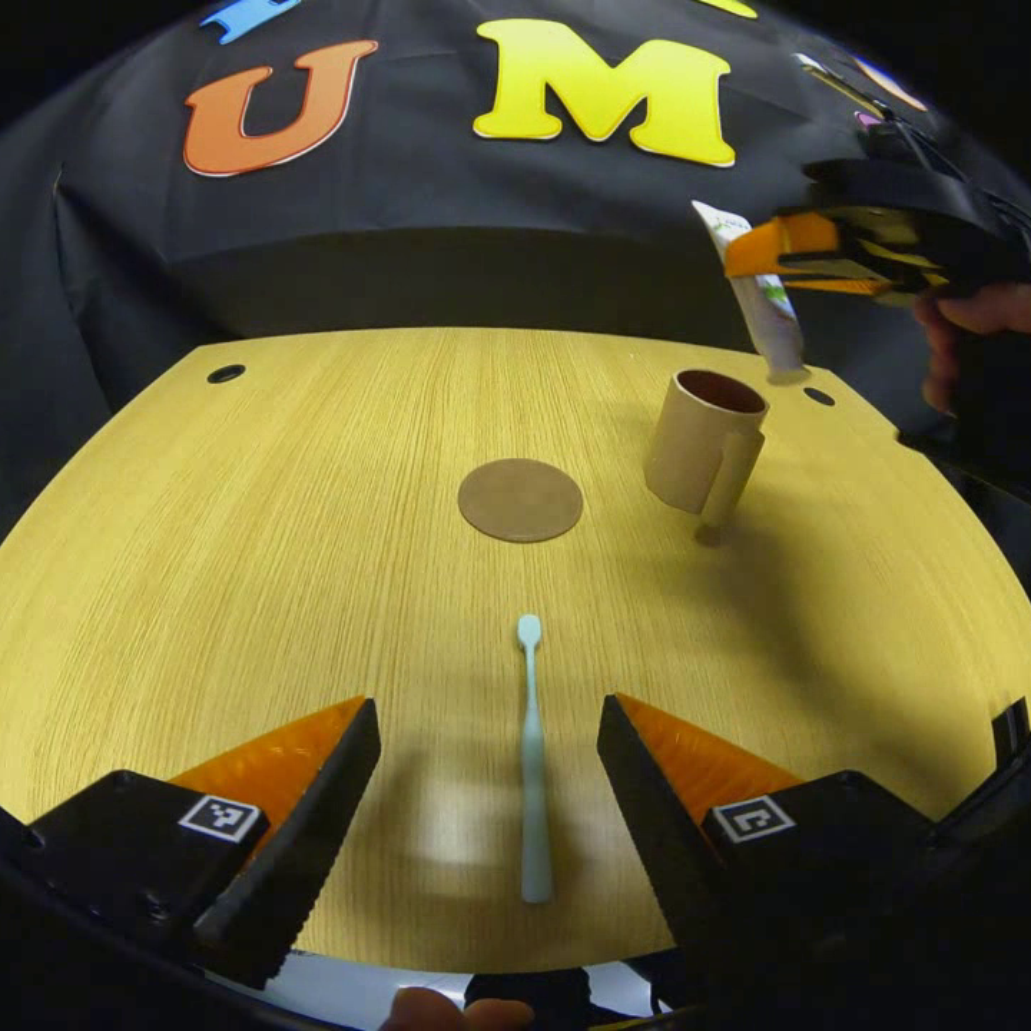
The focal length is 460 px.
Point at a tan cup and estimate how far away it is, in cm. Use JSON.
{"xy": [706, 440], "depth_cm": 28.0}
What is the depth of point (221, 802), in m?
0.066
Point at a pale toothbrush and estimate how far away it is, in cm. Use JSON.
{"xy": [531, 759], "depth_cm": 19.2}
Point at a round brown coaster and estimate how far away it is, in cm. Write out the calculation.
Position in the image: (520, 500)
Edges: (457, 501), (583, 501)
Apparent span = 583 - 457 = 126 px
Physical span ≈ 9.1 cm
Depth = focal length · physical span / apparent span = 460 · 9.1 / 126 = 33.2 cm
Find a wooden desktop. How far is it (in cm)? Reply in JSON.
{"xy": [231, 573], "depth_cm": 26.7}
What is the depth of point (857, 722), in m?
0.197
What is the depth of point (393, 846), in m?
0.158
